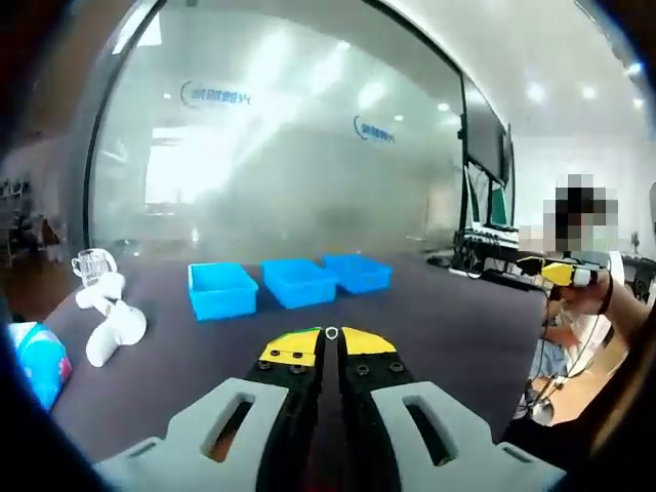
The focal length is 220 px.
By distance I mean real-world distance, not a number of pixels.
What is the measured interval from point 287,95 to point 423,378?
806mm

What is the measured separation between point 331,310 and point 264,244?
341mm

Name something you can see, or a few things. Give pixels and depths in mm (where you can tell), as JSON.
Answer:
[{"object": "small metal ring", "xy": [331, 332]}, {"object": "blue-and-white packet", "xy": [39, 361]}, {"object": "dark table", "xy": [431, 318], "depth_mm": 389}]

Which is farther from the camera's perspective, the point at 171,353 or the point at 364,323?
the point at 364,323

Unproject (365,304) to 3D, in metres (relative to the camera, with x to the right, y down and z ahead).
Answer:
(0.068, 0.141, 0.457)

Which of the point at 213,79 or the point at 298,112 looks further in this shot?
the point at 298,112

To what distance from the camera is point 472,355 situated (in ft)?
0.826

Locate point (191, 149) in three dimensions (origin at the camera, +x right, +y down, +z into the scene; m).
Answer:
(-0.407, -0.259, 0.484)

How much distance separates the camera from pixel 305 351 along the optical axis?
0.285 feet

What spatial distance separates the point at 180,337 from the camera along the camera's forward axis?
25.0 centimetres

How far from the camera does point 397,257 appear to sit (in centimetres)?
97.0

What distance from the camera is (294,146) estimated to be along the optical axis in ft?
2.141

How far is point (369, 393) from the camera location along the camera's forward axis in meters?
0.058

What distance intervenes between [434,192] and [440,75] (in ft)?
2.908

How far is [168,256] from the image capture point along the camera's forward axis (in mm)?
497

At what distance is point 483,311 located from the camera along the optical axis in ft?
1.324

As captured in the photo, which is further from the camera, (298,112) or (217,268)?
(298,112)

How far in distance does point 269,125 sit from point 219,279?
0.476 m
